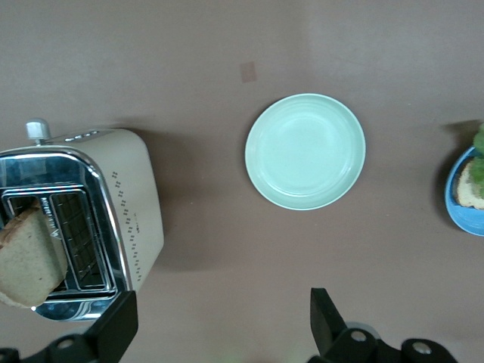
true width of the mint-green plate at (305, 147) (centimeters)	20.0
the mint-green plate at (305, 147) depth (from camera) (centimeters)	50.1
the mint-green plate at (305, 147)–the bread slice at (32, 257) distance (centimeters)	42.2
